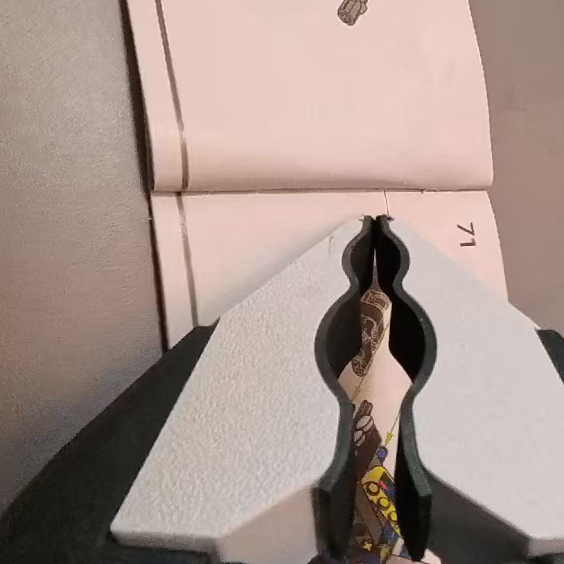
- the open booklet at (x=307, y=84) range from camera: 0.147 metres
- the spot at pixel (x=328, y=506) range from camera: 0.073 metres
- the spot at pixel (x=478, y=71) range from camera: 0.176 metres
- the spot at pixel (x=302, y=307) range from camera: 0.101 metres
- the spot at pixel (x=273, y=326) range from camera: 0.097 metres
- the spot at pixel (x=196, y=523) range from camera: 0.068 metres
